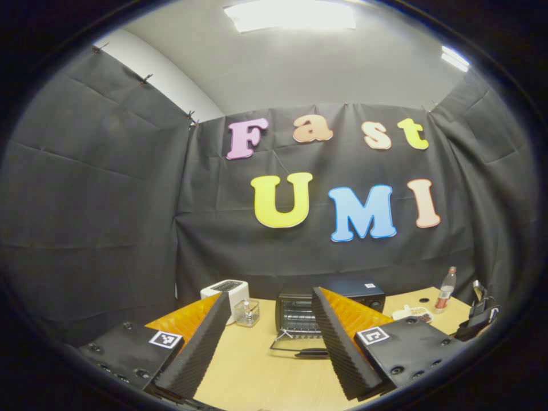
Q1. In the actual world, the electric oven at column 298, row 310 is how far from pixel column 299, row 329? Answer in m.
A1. Roughly 0.088 metres

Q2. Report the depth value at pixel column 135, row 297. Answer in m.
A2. Roughly 0.631 metres

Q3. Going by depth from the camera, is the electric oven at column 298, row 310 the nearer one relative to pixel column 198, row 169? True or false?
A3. True

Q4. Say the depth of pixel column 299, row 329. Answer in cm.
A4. Roughly 51.5 centimetres

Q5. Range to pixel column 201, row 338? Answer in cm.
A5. Roughly 6.7 centimetres

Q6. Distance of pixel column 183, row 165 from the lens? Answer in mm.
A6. Roughly 1203 millimetres

